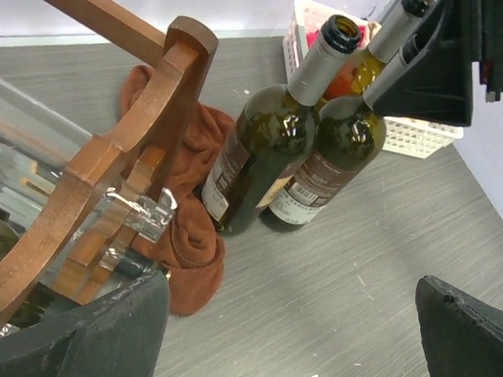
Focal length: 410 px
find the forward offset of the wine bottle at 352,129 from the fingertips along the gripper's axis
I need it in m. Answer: About 0.242 m along the axis.
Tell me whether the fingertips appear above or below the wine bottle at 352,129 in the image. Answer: In the image, the fingertips are below the wine bottle at 352,129.
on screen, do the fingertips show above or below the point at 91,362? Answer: In the picture, the fingertips are above the point at 91,362.
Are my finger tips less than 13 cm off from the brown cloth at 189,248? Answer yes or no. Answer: No.
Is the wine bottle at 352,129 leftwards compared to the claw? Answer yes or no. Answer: No.
